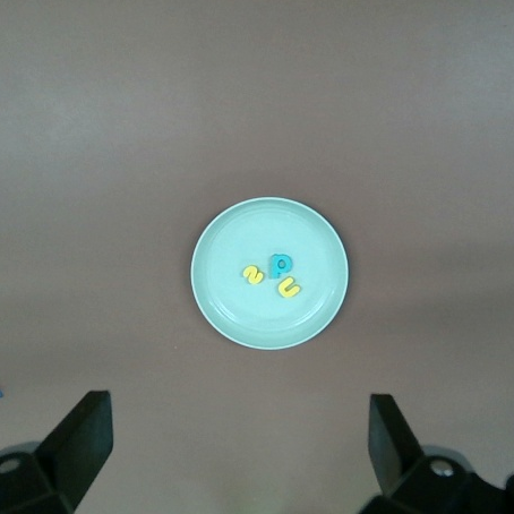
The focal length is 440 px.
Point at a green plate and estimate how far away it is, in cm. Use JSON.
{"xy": [238, 311], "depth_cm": 58.3}
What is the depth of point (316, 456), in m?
0.63
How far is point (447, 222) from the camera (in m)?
0.56
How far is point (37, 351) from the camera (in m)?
0.60
